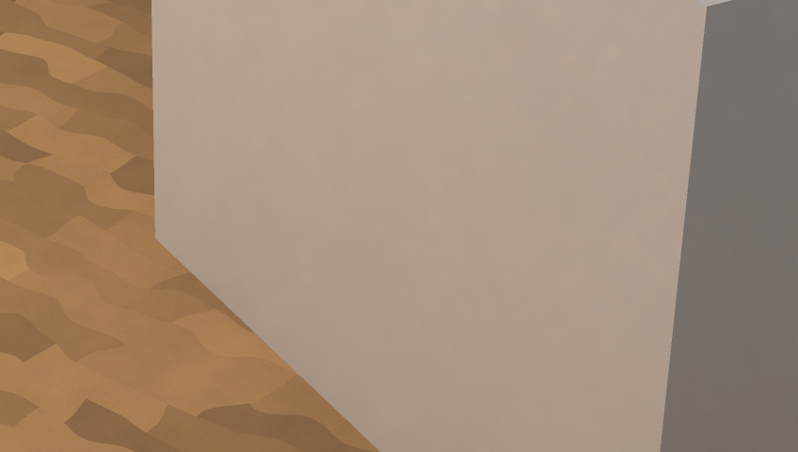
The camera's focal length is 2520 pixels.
Which is the more faraway one, the point at <377, 208> or the point at <140, 126>?

Comparing how far the point at <377, 208> and the point at <140, 126> are from the camera, the farther is the point at <140, 126>.

The point at <210, 449> — depth?

Along the camera's viewing axis, the point at <210, 449> is 32.8 inches out.

What's the distance from my viewpoint to the point at <291, 72>?

The estimated depth of the point at <291, 72> from the camera is 32.4 inches.

What's the z-distance of the point at <148, 19> from the camera?

The z-distance from the camera to the point at <148, 19> is 44.0 inches.

depth check: the point at <773, 211> beyond the point at <138, 49>? (Y/N)

N.

Calculate the distance from the point at <210, 449> to the point at <138, 49>.

The distance separating the point at <210, 449> and the point at <138, 49> is roughly 11.9 inches.

